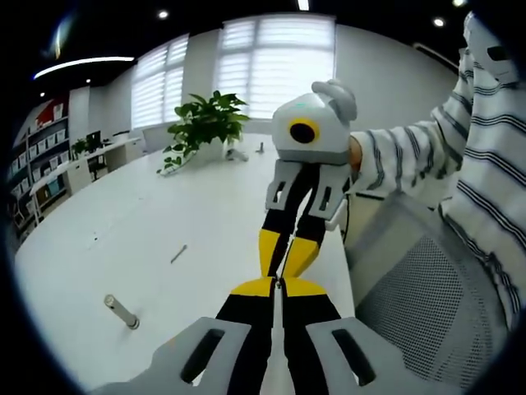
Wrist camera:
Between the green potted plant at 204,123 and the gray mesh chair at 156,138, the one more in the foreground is the green potted plant.
